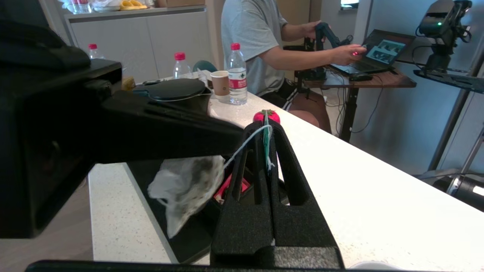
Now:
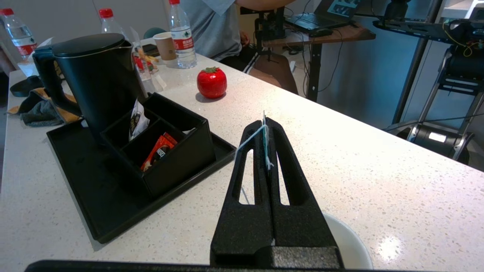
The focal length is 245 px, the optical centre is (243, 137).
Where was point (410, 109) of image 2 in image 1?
[448, 157]
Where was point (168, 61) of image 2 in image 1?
[221, 97]
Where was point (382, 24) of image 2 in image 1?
[424, 74]
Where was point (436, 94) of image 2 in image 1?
[480, 146]
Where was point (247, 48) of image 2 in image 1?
[286, 85]
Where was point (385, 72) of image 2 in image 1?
[423, 118]
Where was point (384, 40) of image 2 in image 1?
[425, 88]
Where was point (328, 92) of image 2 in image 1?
[362, 133]
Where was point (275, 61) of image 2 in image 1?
[313, 100]
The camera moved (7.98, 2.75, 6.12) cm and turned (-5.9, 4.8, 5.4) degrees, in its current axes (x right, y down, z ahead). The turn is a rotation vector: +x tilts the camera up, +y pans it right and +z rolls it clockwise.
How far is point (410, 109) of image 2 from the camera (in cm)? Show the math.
In image 1: (448, 157)
Lens distortion: small
With the camera's turn undone = (448, 157) rotated by (5.9, -4.8, -5.4) degrees = (415, 114)
Shift in x = 415 - 410 = 5 px, too small to triangulate
Estimated depth: about 144.3 cm
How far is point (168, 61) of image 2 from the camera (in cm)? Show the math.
In image 1: (221, 97)
Lens distortion: small
With the camera's turn undone = (221, 97) rotated by (5.9, -4.8, -5.4) degrees = (194, 73)
Shift in x = 194 - 168 = 26 px
Pixels from centre = 194 - 243 = -49 px
Depth = (focal length * move right - pixels from centre * move ahead) / shift = (245 * 7.98 - (-49) * 6.12) / 26 = (1955.1 - (-299.88)) / 26 = 2254.98 / 26 = 86.7 cm
